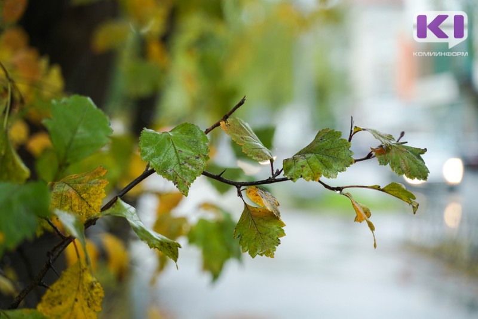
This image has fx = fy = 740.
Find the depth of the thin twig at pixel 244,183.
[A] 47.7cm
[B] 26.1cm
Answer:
A
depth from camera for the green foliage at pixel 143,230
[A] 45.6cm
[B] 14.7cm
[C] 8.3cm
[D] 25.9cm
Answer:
A
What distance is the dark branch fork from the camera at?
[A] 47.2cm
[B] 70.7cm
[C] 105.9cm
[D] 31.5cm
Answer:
A
